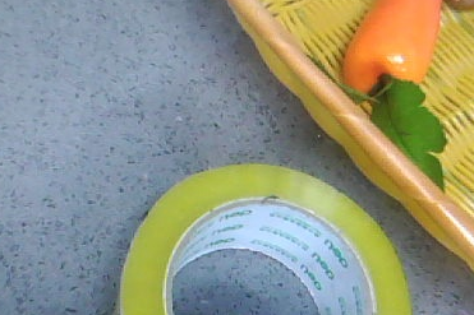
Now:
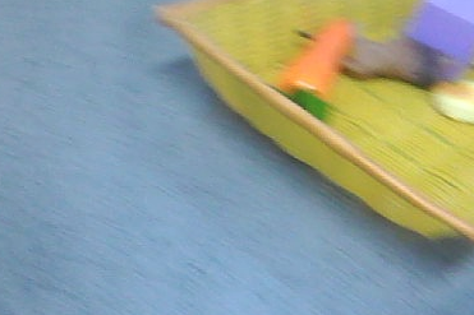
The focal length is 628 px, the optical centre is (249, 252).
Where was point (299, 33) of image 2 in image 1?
out of view
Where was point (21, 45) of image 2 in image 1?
out of view
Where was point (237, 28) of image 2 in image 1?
out of view
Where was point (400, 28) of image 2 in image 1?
out of view
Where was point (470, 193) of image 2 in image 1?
out of view
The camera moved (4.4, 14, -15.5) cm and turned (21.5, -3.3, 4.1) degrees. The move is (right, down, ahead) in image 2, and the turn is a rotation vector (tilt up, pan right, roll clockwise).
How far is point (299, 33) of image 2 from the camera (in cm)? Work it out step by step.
Same point in image 1: out of view, so can't triangulate
Depth by eye ≈ 51.7 cm
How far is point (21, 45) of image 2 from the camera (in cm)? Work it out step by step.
Same point in image 1: out of view, so can't triangulate
Depth by eye ≈ 48.8 cm
